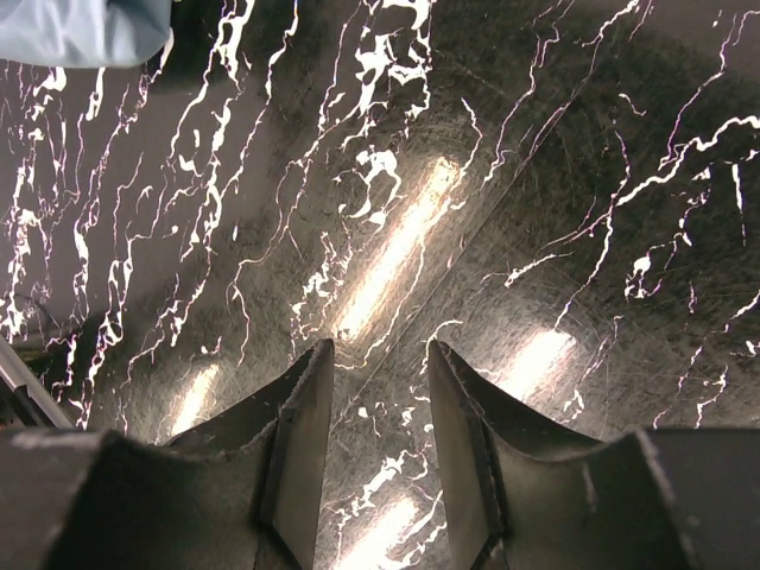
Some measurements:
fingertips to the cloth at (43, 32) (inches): 11.2
